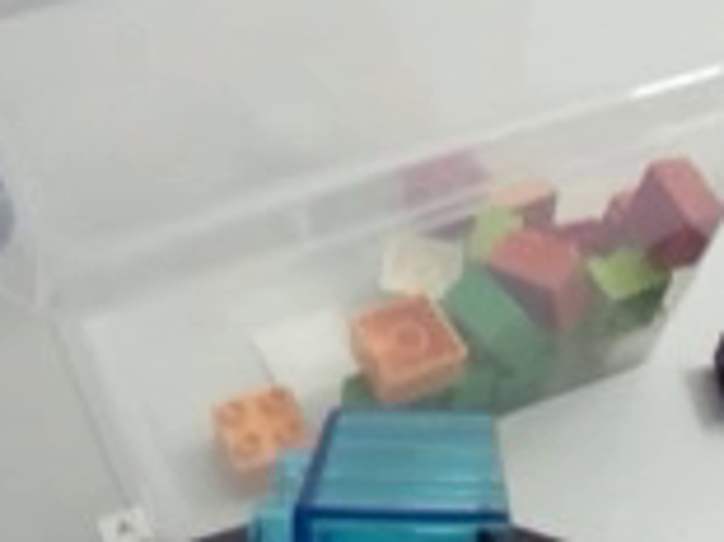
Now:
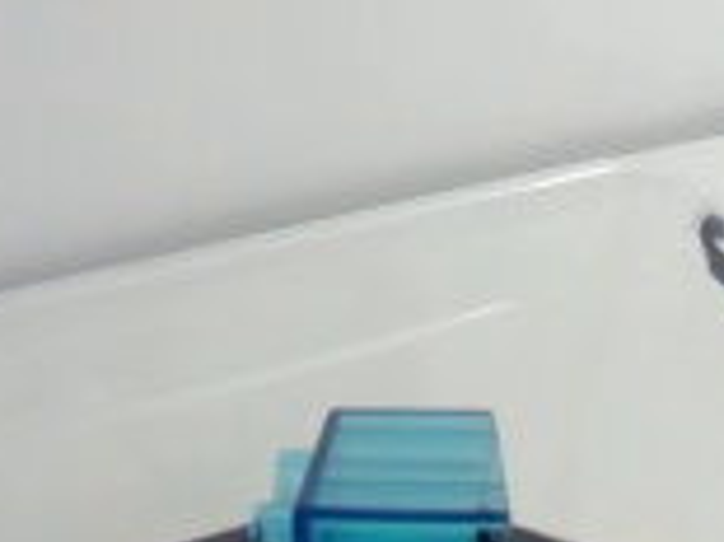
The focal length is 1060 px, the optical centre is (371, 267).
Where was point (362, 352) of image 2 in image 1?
out of view
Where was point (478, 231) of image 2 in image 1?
out of view
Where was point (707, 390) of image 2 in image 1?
out of view
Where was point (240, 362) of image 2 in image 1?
out of view
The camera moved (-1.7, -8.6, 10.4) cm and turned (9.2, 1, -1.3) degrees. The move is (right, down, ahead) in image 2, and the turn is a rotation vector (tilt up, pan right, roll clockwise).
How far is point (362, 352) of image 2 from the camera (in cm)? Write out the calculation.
Match in image 1: out of view, so can't triangulate
Estimated depth ≈ 32.1 cm
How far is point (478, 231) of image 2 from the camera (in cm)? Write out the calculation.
Match in image 1: out of view, so can't triangulate
Estimated depth ≈ 32.2 cm
